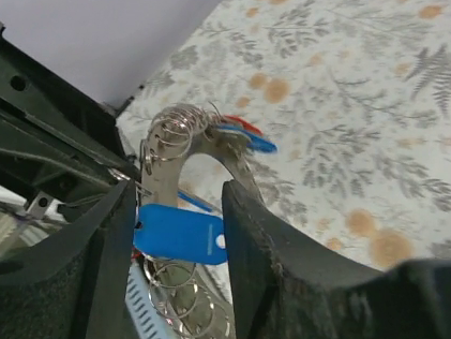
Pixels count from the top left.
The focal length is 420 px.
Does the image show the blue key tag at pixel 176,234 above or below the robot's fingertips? below
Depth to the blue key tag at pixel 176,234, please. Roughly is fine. 0.17 metres
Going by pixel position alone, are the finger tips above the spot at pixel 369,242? yes
